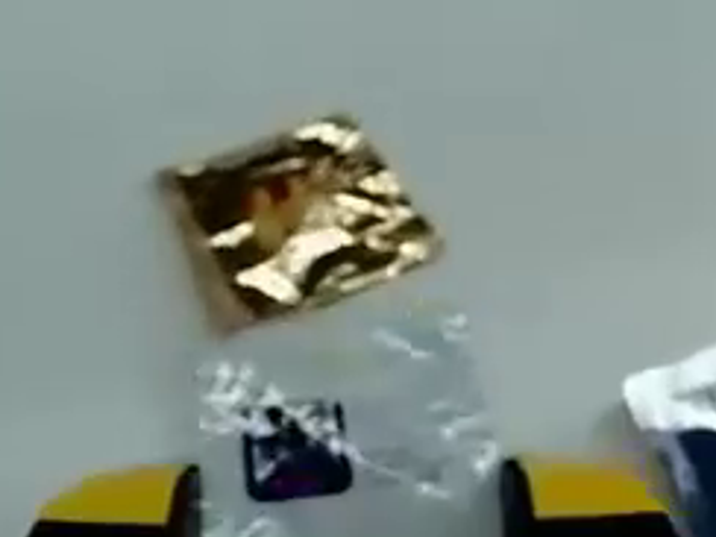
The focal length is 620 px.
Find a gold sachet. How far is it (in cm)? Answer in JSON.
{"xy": [300, 218], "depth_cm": 17.1}
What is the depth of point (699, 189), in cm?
17.4
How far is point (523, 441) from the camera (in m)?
0.126
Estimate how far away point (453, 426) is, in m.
0.130
